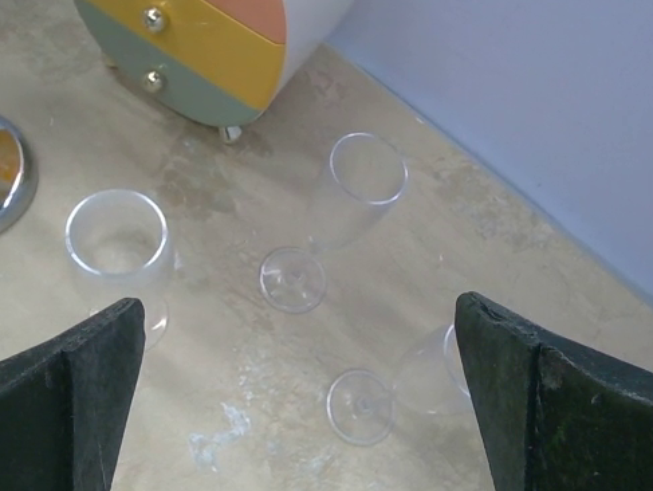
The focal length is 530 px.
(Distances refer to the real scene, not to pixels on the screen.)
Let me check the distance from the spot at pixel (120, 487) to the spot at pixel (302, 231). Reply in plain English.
Around 28.8 centimetres.
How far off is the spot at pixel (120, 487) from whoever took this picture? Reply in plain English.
40.7 centimetres.
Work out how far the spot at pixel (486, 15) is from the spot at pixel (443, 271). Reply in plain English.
They're about 27.5 centimetres apart.
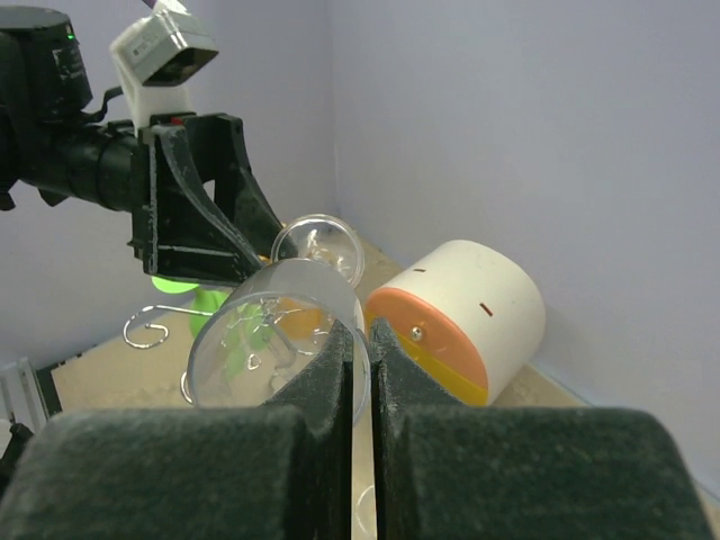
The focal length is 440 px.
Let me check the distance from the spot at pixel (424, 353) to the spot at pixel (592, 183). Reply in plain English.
Around 32.9 centimetres.
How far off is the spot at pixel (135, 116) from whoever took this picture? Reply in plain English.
27.3 centimetres.
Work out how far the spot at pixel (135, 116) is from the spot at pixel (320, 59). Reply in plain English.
They're about 71.1 centimetres apart.
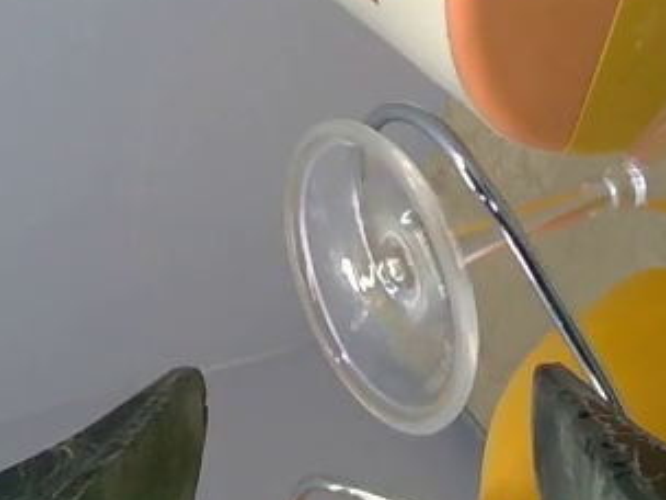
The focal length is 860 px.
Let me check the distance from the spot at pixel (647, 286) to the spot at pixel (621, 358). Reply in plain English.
Around 4.1 centimetres.
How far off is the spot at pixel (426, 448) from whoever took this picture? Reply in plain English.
76.4 centimetres.
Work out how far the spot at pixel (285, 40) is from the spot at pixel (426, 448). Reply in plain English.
They're about 38.3 centimetres apart.
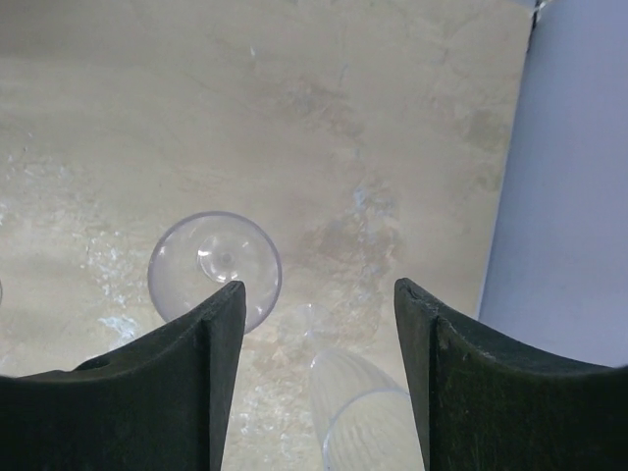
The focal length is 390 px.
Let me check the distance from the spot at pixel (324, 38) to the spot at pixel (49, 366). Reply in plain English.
Around 39.5 centimetres.
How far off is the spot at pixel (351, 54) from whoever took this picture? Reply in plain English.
38.4 centimetres.
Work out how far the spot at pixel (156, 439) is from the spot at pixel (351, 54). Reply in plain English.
They're about 39.1 centimetres apart.
